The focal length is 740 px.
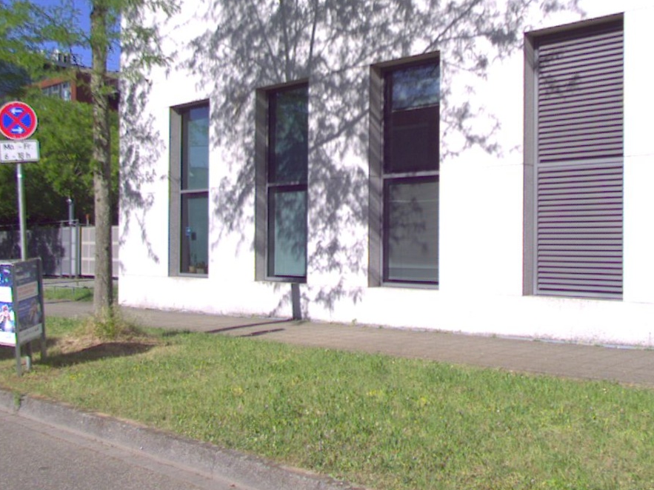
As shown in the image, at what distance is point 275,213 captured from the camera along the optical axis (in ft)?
49.8

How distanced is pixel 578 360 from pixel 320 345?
11.8 ft

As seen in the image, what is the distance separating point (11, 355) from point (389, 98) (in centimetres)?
726

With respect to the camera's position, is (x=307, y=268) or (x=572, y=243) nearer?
(x=572, y=243)

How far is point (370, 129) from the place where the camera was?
507 inches

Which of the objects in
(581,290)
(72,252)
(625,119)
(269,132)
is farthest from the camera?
(72,252)

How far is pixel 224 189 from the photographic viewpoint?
15.5 metres

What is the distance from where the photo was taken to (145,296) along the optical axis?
17.4 m

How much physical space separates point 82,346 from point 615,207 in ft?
24.3

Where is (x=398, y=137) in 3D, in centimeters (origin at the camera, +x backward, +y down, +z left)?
(-1441, -205, -140)

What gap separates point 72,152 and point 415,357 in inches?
1143

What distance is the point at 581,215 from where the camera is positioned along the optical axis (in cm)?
1036

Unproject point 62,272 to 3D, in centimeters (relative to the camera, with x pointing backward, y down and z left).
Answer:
(-3287, 117, 1156)

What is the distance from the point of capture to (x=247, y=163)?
15.0 metres

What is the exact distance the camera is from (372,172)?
12.9 m

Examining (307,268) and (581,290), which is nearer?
(581,290)

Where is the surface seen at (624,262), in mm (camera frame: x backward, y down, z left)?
(-10012, 232, -4098)

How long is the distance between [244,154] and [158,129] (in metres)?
3.10

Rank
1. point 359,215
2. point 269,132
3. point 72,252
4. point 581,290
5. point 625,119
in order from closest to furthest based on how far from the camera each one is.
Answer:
point 625,119 < point 581,290 < point 359,215 < point 269,132 < point 72,252

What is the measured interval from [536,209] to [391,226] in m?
3.07

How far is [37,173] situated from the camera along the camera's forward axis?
33401 millimetres

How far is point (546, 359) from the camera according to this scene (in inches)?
346

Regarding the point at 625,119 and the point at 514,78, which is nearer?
the point at 625,119
